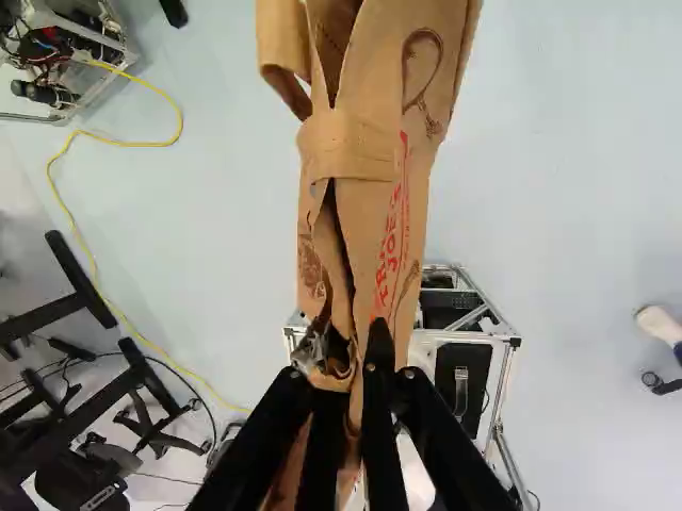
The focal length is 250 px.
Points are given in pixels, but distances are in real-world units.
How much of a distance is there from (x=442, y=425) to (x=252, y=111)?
3.915 feet

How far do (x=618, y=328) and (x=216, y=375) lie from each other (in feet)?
6.656

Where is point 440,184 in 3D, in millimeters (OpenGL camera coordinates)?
(346, 316, -978)

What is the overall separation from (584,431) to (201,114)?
7.659 ft

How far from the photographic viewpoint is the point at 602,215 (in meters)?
0.930

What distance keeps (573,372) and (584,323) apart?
26.1cm

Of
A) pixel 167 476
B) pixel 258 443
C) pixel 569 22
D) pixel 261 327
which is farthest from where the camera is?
pixel 167 476

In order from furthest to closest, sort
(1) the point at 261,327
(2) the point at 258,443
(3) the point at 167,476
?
(3) the point at 167,476 → (1) the point at 261,327 → (2) the point at 258,443

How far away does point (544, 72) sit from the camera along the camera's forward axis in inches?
32.10

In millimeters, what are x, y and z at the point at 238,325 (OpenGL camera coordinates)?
(-599, -312, -1345)

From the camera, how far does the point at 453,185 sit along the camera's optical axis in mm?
973

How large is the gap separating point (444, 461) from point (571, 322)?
1.365 metres

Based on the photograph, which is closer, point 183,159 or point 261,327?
point 183,159

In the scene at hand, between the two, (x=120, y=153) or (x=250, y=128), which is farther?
(x=120, y=153)

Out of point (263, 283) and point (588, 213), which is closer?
point (588, 213)

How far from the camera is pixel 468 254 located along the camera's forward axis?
41.44 inches

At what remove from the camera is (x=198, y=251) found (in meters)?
1.234

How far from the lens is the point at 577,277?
1018 mm

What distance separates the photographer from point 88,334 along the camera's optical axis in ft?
5.005

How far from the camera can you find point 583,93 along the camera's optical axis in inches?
32.15

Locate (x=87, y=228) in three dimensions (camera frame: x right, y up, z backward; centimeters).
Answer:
(-136.0, 19.8, -128.0)

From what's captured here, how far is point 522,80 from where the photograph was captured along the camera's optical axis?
2.730 ft

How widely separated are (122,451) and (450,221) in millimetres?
2066
